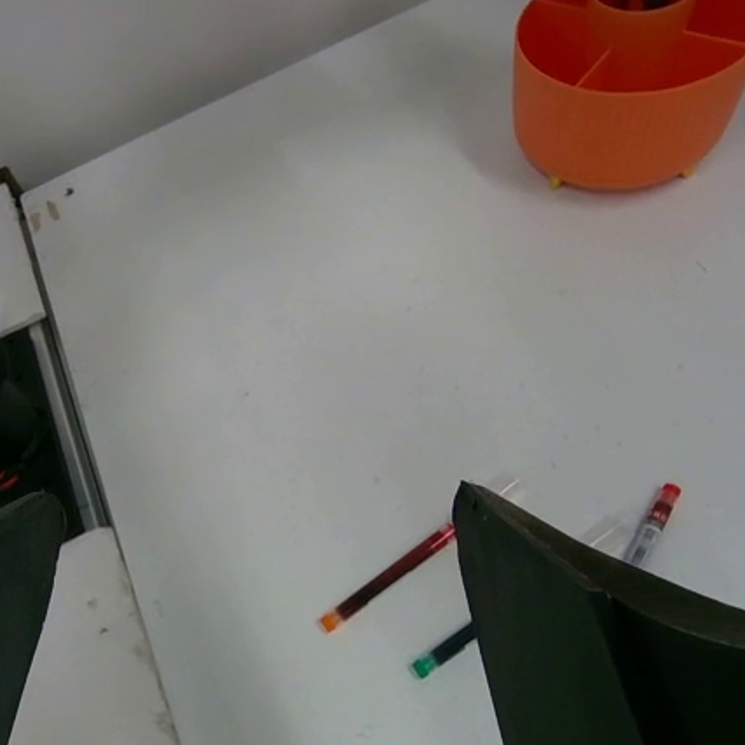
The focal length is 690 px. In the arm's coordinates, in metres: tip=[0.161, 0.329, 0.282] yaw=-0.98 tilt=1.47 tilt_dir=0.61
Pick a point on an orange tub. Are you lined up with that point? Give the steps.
Orange tub: at (628, 95)
Where the gripper would land if it went straight down: (380, 719)
Gap right in the picture ≈ 0.191 m
Gap up in the picture ≈ 0.321 m
Picture right, in the arm's axes = (cos(yaw), sin(yaw)) = (cos(-0.98), sin(-0.98)) = (0.557, -0.830)
Picture up, in the arm's axes = (-sin(yaw), cos(yaw)) = (0.830, 0.557)
Move = gap right × picture right + gap up × picture up = 0.191 × (0.557, -0.830) + 0.321 × (0.830, 0.557) = (0.373, 0.020) m
New position = tip + move = (0.161, 0.329) + (0.373, 0.020) = (0.534, 0.349) m
Length of the move = √(0.373² + 0.020²) = 0.374 m
Lined up (within 0.02 m)? 0.374 ≥ 0.02, so no
